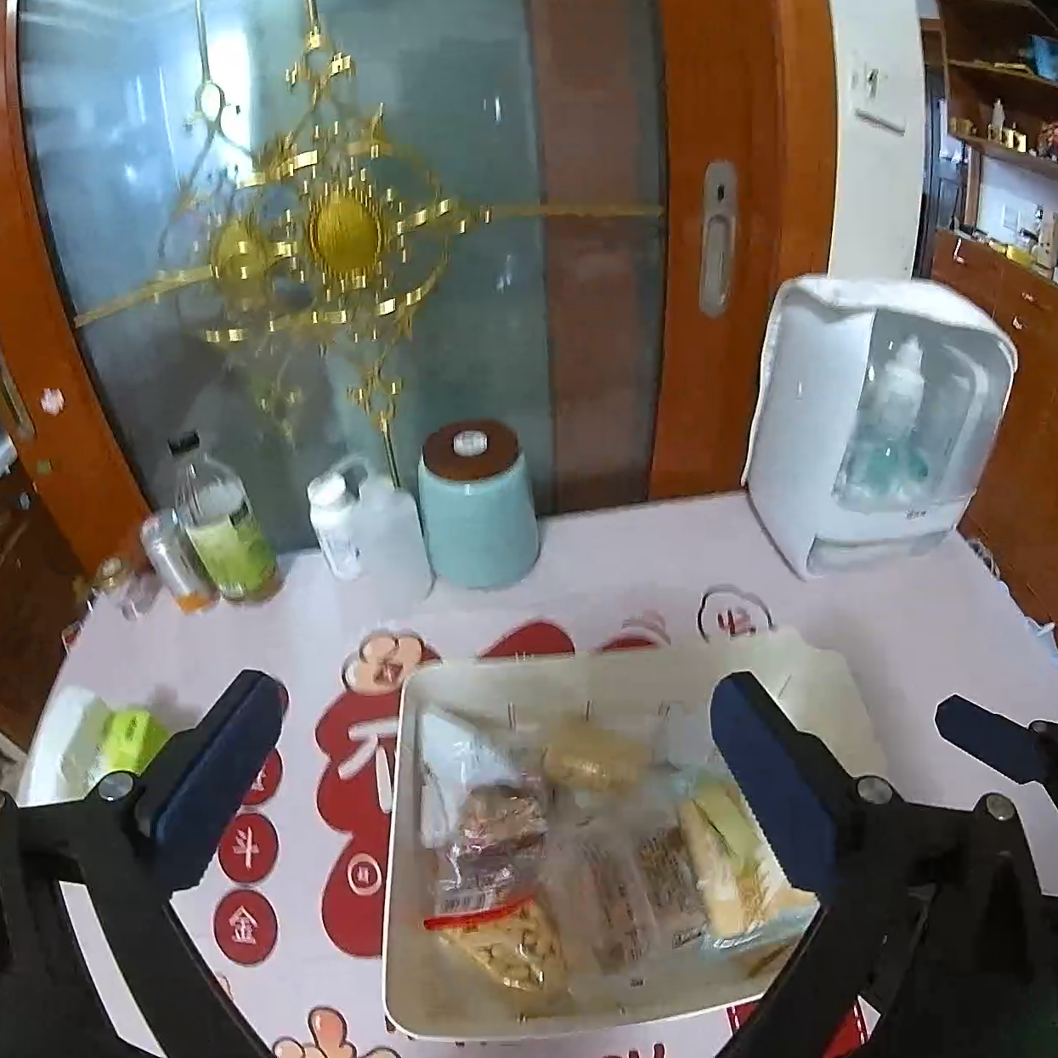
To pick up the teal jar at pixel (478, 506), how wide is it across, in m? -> 0.102
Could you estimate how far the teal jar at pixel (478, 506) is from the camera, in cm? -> 44.6
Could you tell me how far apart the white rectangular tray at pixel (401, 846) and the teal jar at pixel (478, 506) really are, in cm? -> 27.9
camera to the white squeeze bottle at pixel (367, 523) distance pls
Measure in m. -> 0.449
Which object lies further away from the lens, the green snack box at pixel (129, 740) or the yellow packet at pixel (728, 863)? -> green snack box
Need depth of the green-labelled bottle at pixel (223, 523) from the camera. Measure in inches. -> 17.5
